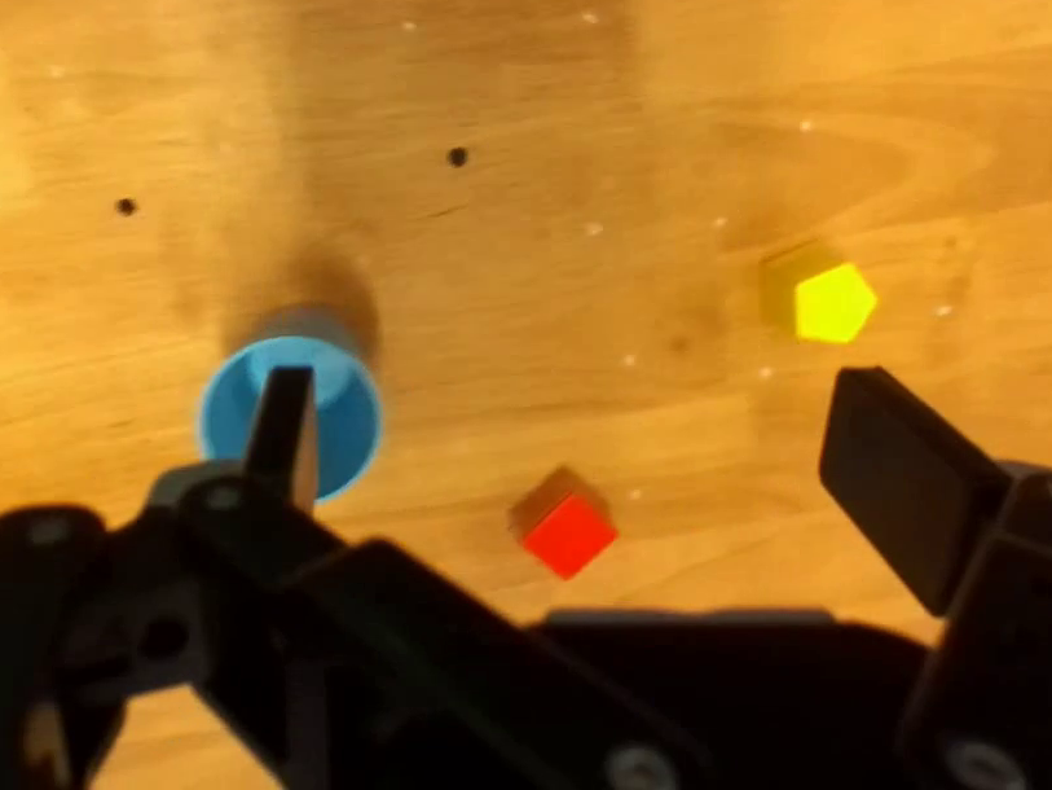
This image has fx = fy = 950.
### What's the grasp width for the red block at (568, 534)? [centimetres]
Around 5.3 cm.

### How far back from the lens is the blue cup at (348, 416)? [centimetres]
Around 47.3 cm.

### how far is it the blue cup at (348, 416) to the red block at (568, 534)
[centimetres]
Around 14.7 cm.

